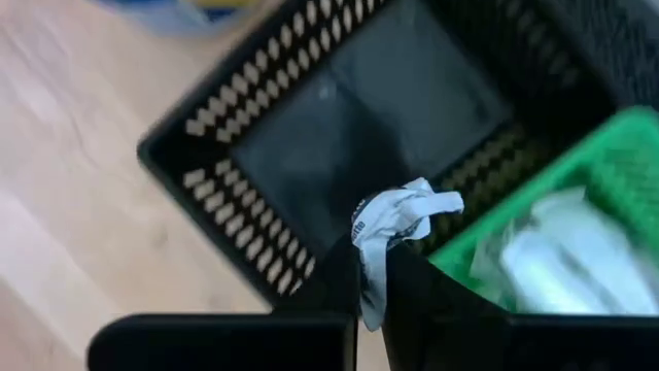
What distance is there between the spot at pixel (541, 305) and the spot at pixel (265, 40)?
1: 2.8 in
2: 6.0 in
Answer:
2
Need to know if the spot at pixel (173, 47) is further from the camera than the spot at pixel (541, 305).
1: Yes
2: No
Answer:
1
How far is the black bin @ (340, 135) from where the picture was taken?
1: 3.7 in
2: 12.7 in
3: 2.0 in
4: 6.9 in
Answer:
4
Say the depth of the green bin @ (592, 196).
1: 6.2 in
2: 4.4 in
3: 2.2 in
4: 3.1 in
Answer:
1
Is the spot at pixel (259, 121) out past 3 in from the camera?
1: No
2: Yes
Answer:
2
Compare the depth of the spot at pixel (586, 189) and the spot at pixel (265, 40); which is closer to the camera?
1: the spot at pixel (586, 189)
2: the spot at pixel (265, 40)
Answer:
2
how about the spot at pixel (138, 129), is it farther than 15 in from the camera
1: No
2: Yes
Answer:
1
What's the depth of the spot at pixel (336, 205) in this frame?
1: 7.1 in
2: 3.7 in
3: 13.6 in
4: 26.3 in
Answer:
1
